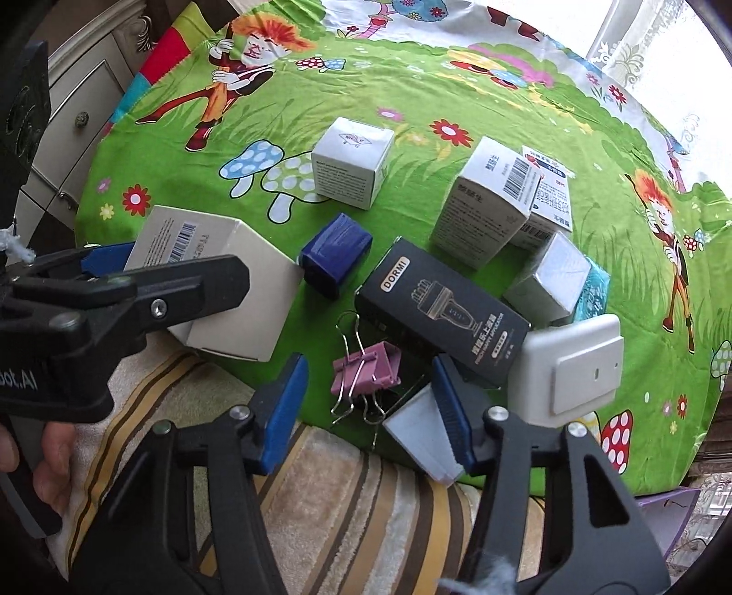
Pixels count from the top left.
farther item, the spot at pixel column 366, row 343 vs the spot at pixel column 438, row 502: spot at pixel column 366, row 343
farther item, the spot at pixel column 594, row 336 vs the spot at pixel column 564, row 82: spot at pixel column 564, row 82
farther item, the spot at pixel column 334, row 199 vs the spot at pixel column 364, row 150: spot at pixel column 334, row 199
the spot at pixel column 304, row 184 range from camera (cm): 19
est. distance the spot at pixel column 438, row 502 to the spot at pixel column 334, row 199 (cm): 20
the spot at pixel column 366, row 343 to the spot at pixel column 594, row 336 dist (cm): 14
